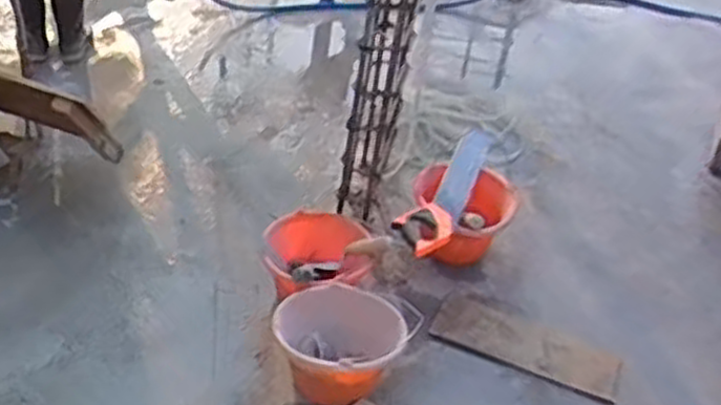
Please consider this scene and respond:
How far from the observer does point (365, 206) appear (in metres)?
2.096

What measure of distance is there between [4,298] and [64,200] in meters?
0.375

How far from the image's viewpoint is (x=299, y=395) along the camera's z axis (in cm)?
170.7

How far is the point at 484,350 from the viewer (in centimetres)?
184.4

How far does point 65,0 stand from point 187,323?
4.846 ft

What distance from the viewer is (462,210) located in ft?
6.555

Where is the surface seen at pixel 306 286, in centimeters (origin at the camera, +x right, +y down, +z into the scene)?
(-11.6, 17.8, 174.6)

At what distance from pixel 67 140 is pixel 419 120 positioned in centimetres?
101.9

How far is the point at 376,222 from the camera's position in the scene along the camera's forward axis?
210.6cm

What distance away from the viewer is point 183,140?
2.418 metres

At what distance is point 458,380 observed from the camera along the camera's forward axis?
1742 millimetres

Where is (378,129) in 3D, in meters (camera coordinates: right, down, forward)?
(0.034, -0.177, 2.083)

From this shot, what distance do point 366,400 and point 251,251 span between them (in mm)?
424

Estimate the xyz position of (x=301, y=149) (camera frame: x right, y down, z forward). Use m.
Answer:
(-0.177, -0.152, 2.415)

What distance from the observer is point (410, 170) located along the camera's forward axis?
2.257 m

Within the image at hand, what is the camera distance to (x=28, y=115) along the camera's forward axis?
231.8 cm

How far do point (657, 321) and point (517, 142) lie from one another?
0.719 m

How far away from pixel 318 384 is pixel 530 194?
3.101 ft
